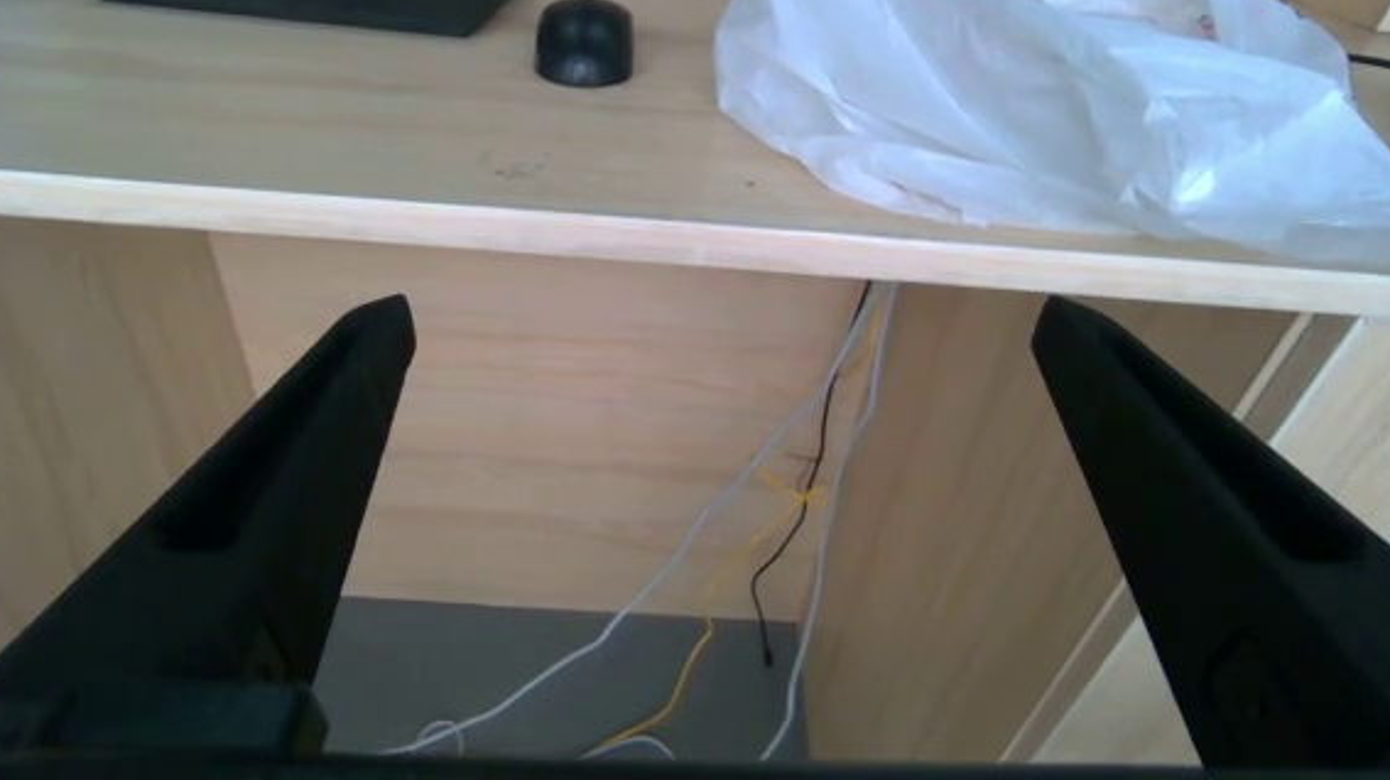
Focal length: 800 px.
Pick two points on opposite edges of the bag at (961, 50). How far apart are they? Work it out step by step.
Actual span ≈ 23.8 cm
Edge pixels: (719, 23), (1352, 94)
Span in the image = sqrt((1352 - 719)^2 + (94 - 23)^2) = 637 px
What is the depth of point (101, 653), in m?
0.065
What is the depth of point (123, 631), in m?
0.067
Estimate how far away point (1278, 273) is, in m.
0.305
